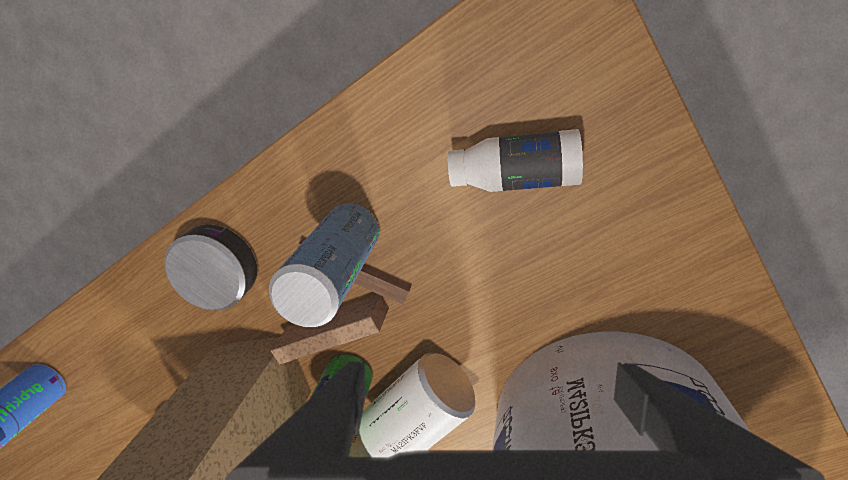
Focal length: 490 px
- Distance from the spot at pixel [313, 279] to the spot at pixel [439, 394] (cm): 19
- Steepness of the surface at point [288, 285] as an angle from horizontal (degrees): 0
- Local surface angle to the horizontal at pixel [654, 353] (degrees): 86
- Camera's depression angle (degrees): 64
